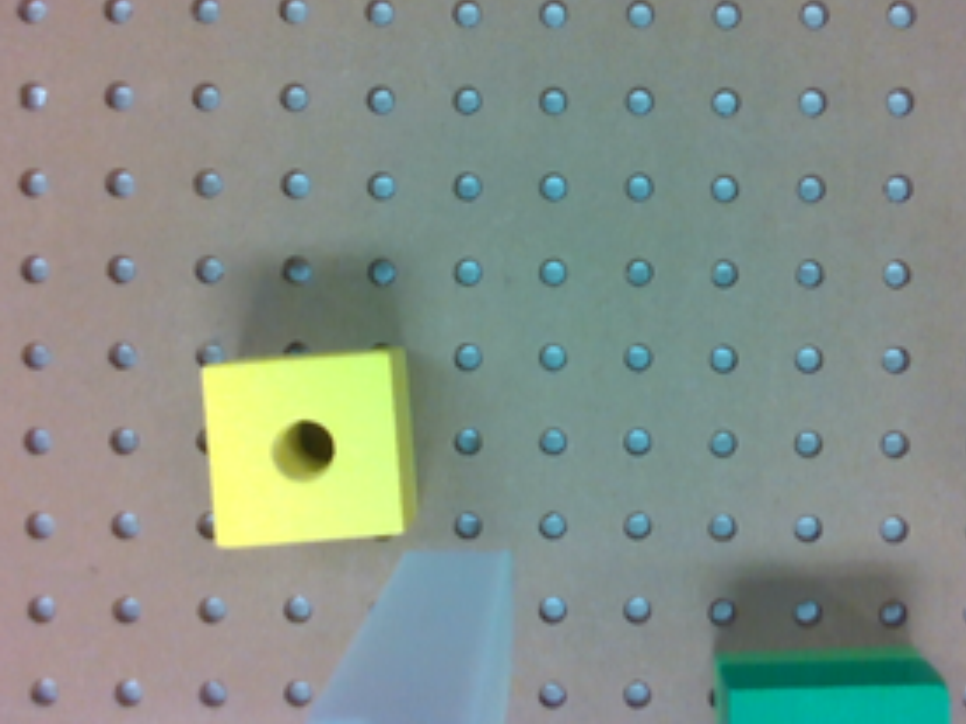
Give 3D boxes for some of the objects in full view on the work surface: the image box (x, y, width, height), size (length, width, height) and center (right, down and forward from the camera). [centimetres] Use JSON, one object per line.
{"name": "yellow block", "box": [203, 346, 213, 203], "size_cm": [5.1, 4.8, 3.0], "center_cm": [-4.4, 2.1, 30.0]}

